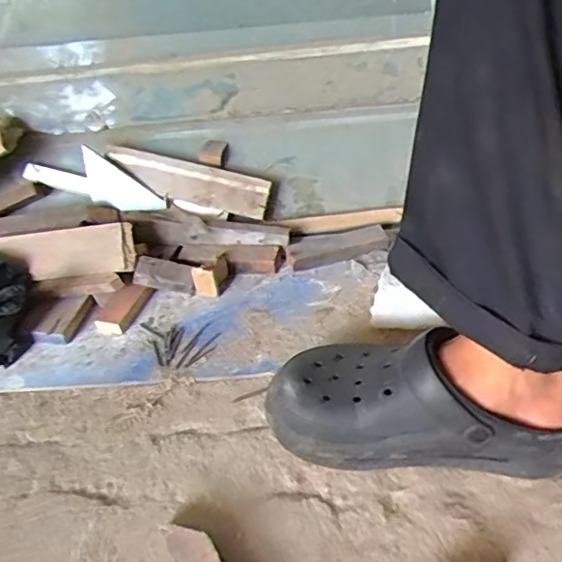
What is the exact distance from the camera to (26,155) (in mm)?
744

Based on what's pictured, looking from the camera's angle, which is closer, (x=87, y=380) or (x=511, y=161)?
(x=511, y=161)

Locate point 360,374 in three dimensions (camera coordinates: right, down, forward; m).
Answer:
(0.069, 0.081, 0.511)

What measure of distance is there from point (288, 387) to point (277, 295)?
0.636ft

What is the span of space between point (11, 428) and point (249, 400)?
0.243 meters

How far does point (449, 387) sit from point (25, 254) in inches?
19.56

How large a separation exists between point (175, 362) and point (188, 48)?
0.407 m

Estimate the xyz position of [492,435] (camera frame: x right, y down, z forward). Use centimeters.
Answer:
(16.9, 12.3, 46.7)

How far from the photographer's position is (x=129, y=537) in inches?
19.40

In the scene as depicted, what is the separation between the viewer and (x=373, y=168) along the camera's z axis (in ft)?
2.490

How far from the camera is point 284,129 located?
76.4 cm

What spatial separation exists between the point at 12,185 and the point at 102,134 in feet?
0.450

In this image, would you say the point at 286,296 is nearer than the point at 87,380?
No

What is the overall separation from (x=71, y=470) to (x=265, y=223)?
0.359 m

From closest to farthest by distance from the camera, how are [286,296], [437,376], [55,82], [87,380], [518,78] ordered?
1. [518,78]
2. [437,376]
3. [87,380]
4. [286,296]
5. [55,82]

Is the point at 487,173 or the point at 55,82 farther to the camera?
the point at 55,82

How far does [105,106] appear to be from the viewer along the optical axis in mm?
763

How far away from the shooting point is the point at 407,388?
480mm

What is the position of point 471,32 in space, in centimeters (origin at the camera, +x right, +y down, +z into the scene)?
(12.2, -16.0, 37.7)

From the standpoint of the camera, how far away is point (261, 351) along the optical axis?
62.3 centimetres

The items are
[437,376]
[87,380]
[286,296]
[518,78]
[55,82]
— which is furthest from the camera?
[55,82]

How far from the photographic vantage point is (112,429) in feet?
1.898

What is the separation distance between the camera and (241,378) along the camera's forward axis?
23.81 inches
